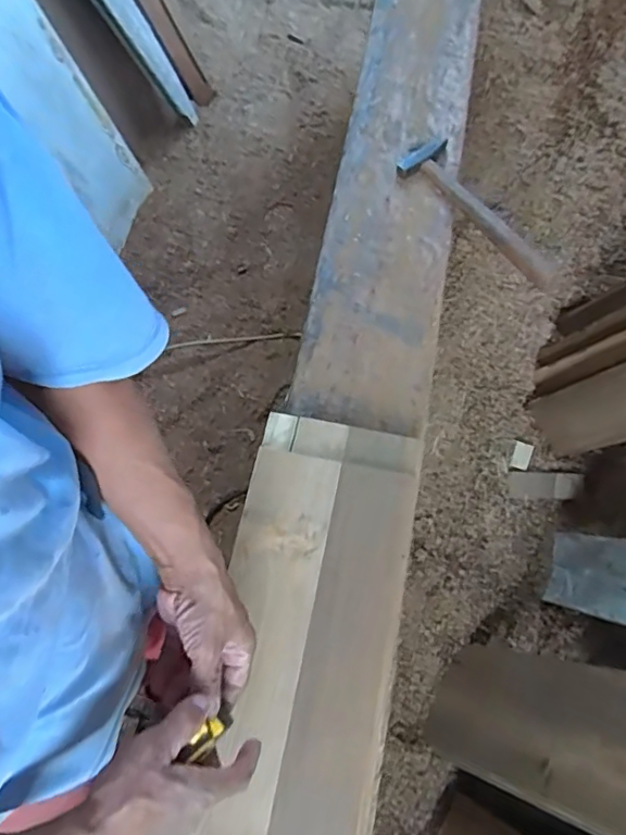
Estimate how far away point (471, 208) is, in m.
0.84
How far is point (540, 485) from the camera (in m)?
1.12
